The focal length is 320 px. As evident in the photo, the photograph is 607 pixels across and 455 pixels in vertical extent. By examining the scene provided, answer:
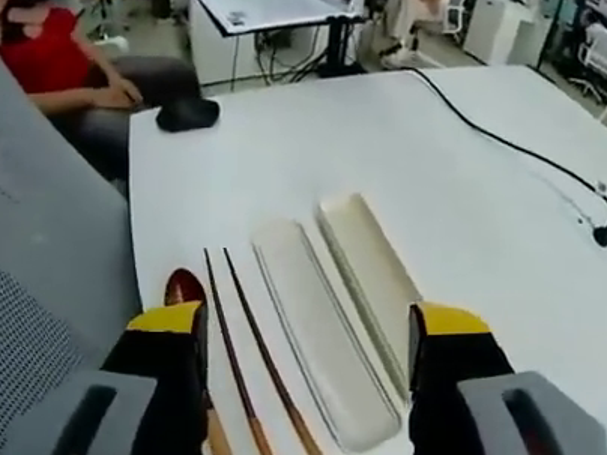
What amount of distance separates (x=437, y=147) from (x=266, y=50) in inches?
91.14

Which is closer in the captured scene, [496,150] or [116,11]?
[496,150]

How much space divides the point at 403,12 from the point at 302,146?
2021mm

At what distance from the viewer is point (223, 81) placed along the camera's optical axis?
2.009 metres

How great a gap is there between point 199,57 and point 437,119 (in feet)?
6.305

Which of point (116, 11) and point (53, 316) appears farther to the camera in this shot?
point (116, 11)

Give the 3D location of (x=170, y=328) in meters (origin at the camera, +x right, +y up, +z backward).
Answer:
(-0.041, -0.033, -0.091)

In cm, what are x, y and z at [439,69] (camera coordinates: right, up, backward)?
(33.9, 37.3, -65.9)

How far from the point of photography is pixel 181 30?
2.687 meters

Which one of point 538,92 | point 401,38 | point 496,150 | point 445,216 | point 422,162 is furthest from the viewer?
point 401,38

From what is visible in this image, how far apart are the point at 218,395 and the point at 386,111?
1.594 ft

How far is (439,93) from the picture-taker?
56.0cm

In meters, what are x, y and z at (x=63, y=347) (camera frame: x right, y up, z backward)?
(-0.171, -0.099, -0.173)

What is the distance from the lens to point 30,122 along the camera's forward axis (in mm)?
199

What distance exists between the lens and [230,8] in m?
0.517

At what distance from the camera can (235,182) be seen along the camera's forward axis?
38.2 centimetres

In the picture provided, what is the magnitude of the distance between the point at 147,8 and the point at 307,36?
2.880 metres

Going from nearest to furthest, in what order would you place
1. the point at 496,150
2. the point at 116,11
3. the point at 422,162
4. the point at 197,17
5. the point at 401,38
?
the point at 422,162
the point at 496,150
the point at 197,17
the point at 401,38
the point at 116,11

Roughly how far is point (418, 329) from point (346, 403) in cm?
18.4

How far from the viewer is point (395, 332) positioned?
276 mm

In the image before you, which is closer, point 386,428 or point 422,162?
point 386,428

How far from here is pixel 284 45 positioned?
7.756ft

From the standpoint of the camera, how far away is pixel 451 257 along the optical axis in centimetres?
33.4
